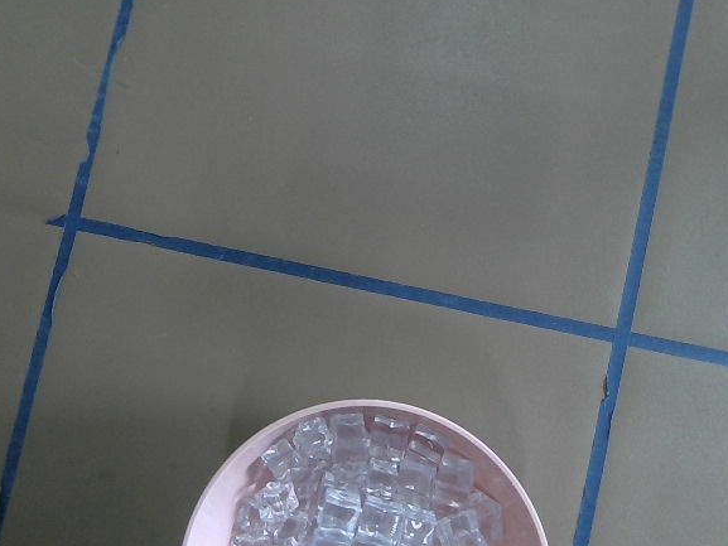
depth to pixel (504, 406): 40.7 cm
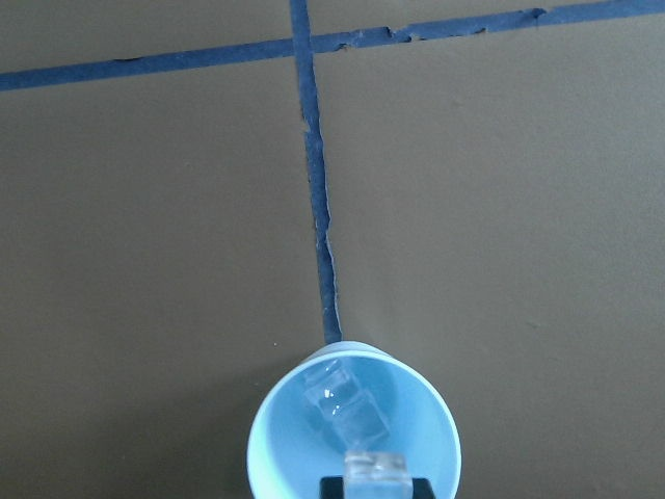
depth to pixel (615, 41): 25.8 cm
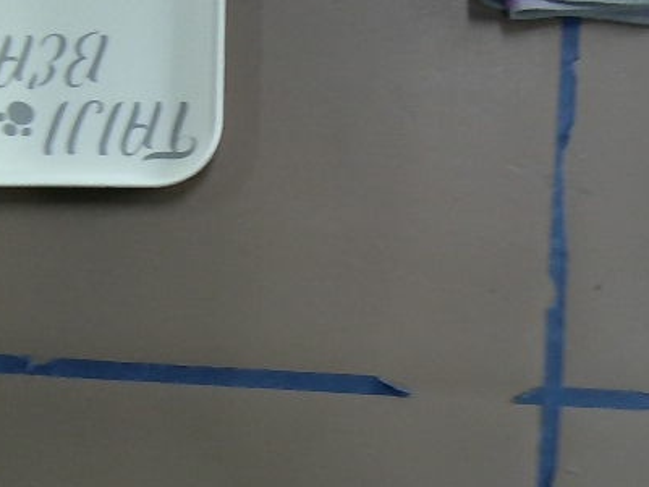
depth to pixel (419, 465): 37.8 cm
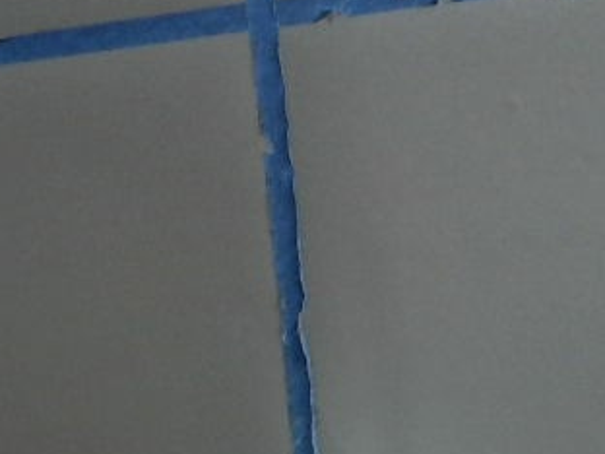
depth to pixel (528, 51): 30.1 cm
